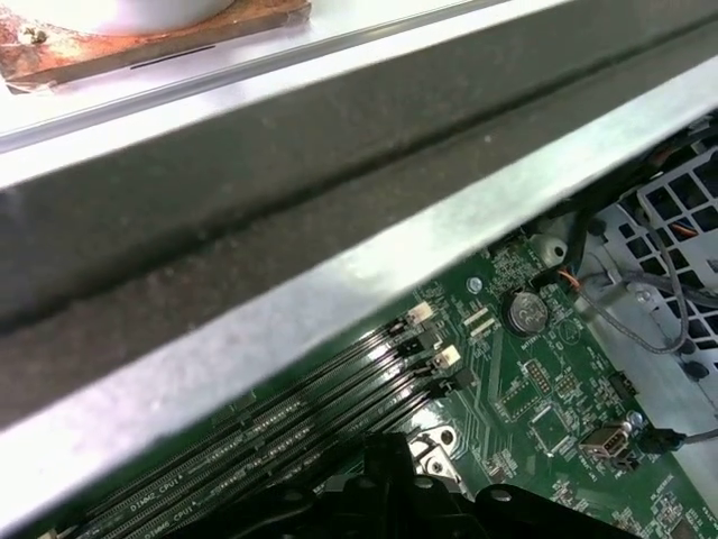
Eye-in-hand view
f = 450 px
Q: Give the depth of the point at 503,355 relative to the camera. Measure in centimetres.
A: 20.3
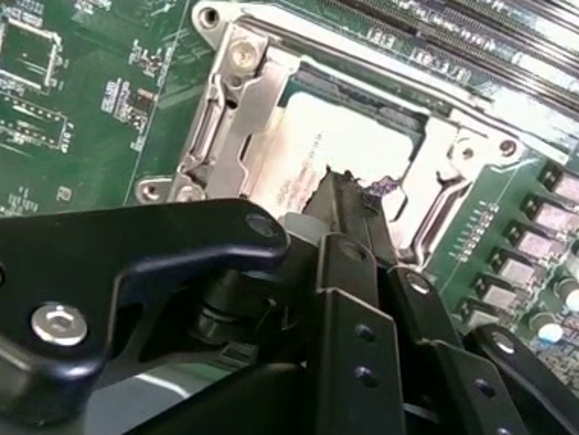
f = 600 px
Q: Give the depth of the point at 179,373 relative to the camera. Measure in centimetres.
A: 20.8
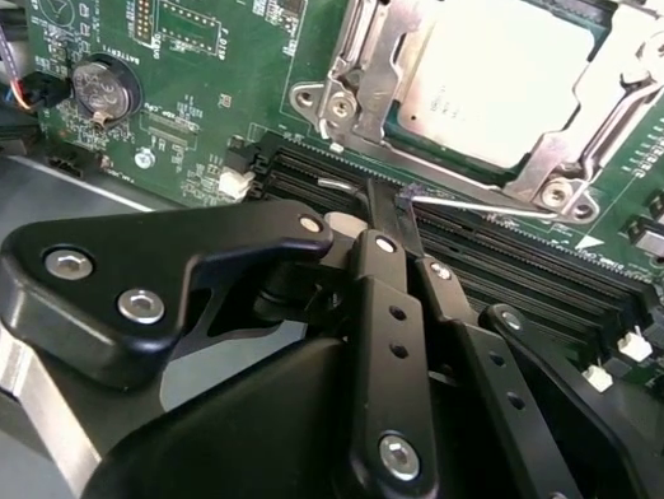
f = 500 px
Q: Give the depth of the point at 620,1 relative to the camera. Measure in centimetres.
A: 11.5
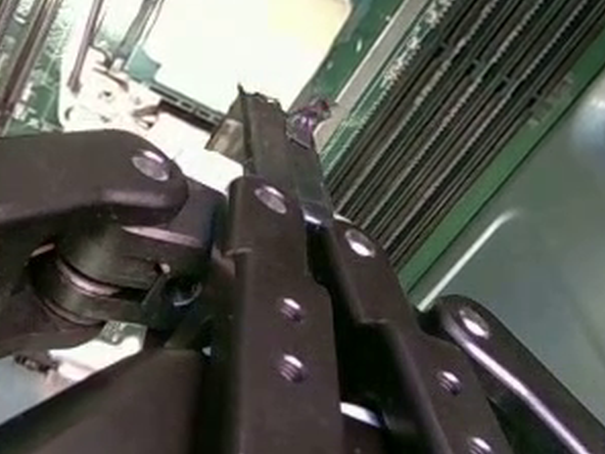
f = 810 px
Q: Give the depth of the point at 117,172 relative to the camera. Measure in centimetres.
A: 10.6
